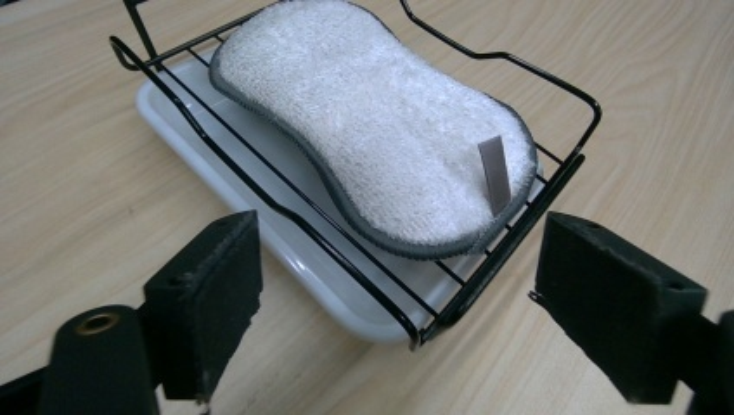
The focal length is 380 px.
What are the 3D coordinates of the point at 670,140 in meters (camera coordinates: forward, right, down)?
(0.254, 0.209, -0.045)

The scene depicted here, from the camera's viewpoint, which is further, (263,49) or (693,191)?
(693,191)

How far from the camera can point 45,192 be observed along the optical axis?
0.614 ft

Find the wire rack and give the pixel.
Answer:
[483,260]

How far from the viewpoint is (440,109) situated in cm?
17.2

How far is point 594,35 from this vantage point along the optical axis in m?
0.309

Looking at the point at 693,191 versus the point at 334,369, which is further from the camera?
the point at 693,191

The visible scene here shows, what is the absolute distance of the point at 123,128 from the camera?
213mm

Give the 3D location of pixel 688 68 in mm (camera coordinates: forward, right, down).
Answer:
(299, 260, -112)

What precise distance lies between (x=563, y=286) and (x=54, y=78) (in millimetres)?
291

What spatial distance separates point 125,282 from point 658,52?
41.0cm

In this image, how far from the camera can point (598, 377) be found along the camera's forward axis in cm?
16.8

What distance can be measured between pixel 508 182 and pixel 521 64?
0.491 ft

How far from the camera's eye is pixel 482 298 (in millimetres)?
182

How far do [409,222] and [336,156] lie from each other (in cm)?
4.2

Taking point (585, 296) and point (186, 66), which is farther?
point (186, 66)

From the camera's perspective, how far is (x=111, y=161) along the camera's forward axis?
0.658 ft

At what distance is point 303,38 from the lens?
0.623ft

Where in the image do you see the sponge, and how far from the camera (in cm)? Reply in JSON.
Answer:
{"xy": [373, 130], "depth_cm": 16.4}
